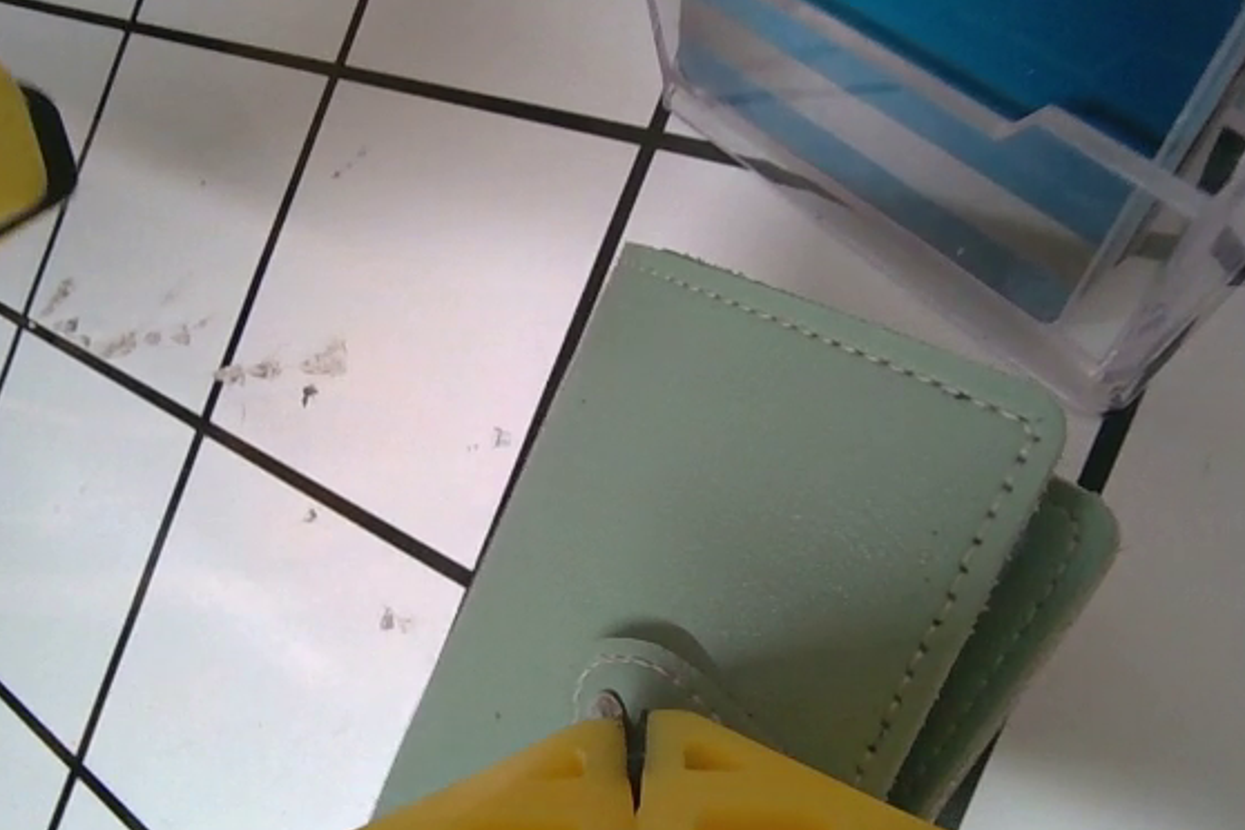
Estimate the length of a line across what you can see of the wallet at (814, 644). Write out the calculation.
Real span ≈ 6.2 cm
Edges: (504, 511), (998, 724)
Span in pixels = √((998 − 504)² + (724 − 511)²) = 538 px
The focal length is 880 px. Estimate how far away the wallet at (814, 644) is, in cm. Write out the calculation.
Distance from the camera = focal length × real span / span in pixels = 880 × 6.2 / 538 = 10.1 cm
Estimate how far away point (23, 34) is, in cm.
30.6
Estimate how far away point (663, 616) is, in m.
0.100
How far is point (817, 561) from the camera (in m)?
0.093
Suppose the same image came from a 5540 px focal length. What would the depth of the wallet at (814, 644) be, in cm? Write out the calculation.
Distance from the camera = focal length × real span / span in pixels = 5540 × 6.2 / 538 = 63.8 cm
